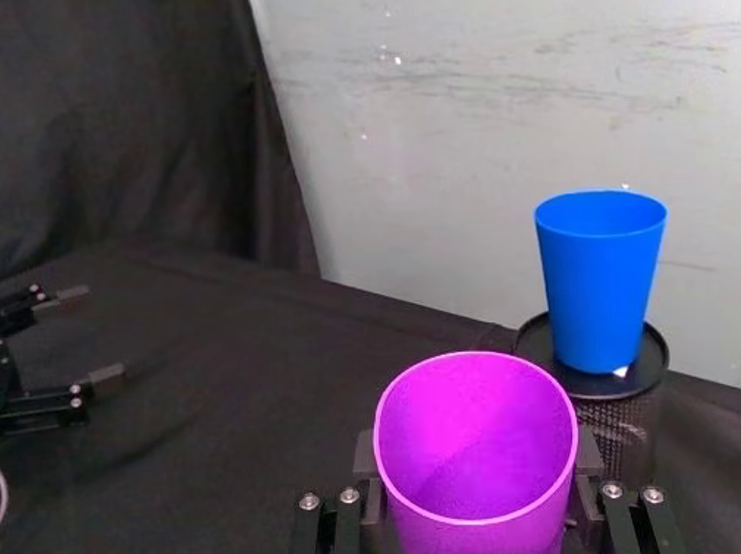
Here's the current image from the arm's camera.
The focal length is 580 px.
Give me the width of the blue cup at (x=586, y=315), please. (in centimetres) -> 5.1 cm
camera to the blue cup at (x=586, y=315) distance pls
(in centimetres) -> 28.3 cm
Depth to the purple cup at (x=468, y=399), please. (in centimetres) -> 17.0 cm
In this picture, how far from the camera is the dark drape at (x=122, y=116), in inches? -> 29.8 in
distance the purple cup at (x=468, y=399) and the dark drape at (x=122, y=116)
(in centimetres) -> 76.0 cm
